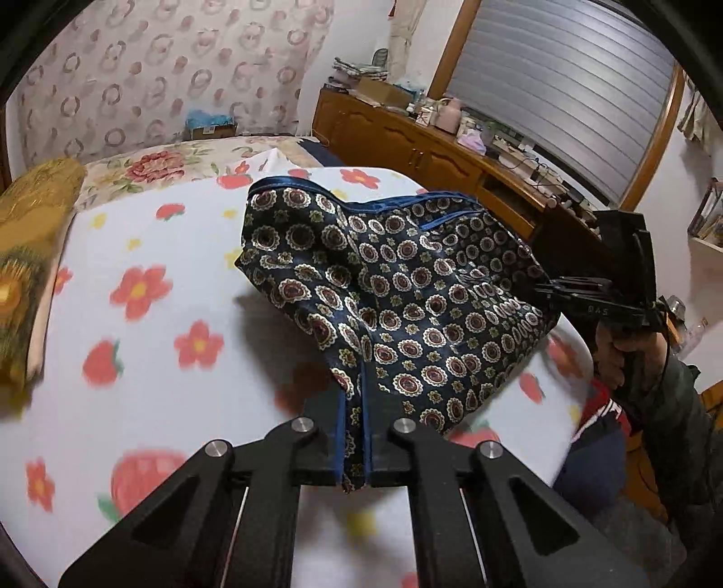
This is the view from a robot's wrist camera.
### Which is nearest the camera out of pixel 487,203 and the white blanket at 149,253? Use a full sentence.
Of pixel 487,203 and the white blanket at 149,253, the lower depth value goes to the white blanket at 149,253.

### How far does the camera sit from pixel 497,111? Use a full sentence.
The picture puts pixel 497,111 at a depth of 127.9 centimeters.

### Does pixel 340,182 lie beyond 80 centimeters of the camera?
no

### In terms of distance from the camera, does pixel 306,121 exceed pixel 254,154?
yes

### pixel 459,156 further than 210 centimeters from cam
no

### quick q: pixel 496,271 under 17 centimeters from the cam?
no

